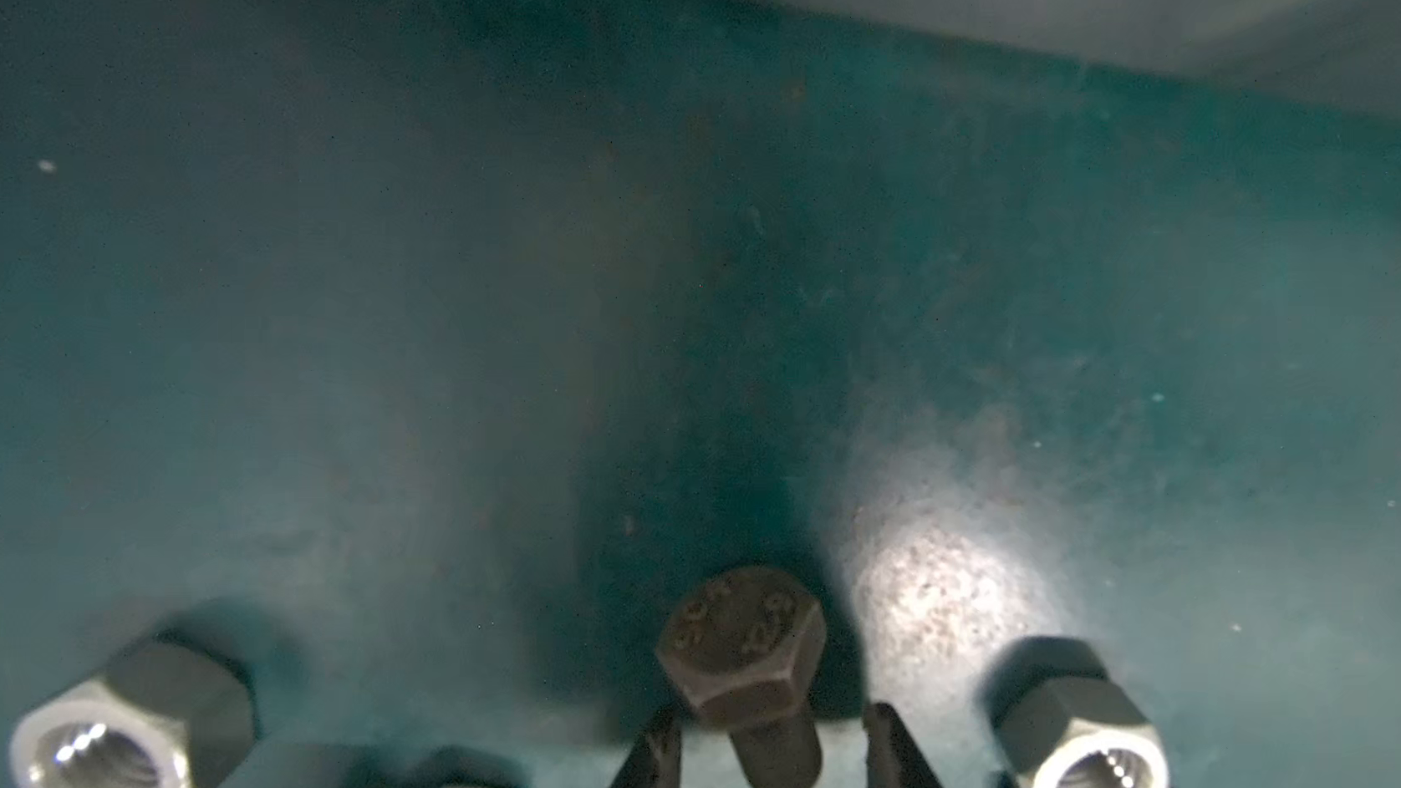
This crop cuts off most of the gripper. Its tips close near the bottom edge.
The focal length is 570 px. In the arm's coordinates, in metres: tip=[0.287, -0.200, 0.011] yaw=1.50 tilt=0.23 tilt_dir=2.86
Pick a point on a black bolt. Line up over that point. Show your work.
Black bolt: at (748, 653)
Where the gripper would land: (765, 751)
Offset right in the image ≈ -0.003 m
Offset up in the image ≈ 0.026 m
Image right, in the arm's axes = (cos(yaw), sin(yaw)) = (cos(1.50), sin(1.50)) = (0.071, 0.997)
Image up, in the arm's axes = (-sin(yaw), cos(yaw)) = (-0.997, 0.071)
Move = offset right · image right + offset up · image up = -0.003 · (0.071, 0.997) + 0.026 · (-0.997, 0.071) = (-0.026, -0.001) m
New position = tip + move = (0.287, -0.200) + (-0.026, -0.001) = (0.261, -0.201) m
Length of the move = √((-0.026)² + (-0.001)²) = 0.026 m
Lined up to begin with (within 0.02 m)? 0.026 ≥ 0.02, so no
